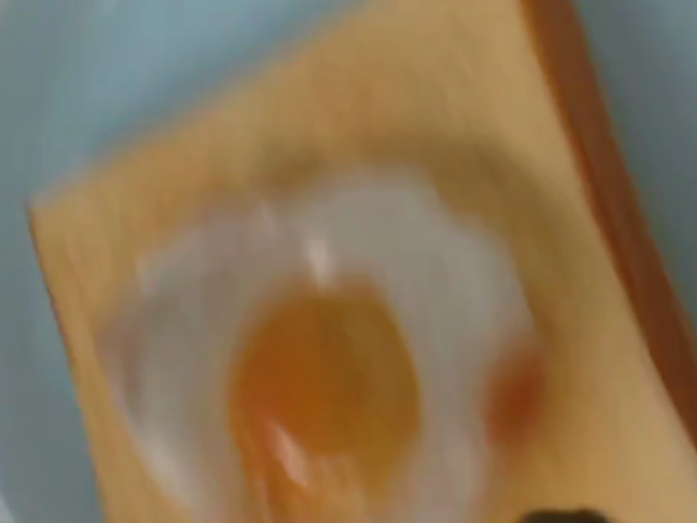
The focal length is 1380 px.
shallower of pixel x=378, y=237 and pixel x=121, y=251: pixel x=378, y=237
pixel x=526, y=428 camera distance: 0.202 m
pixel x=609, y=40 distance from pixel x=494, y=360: 0.059 m
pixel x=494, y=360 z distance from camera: 0.195 m
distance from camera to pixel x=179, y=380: 0.215 m
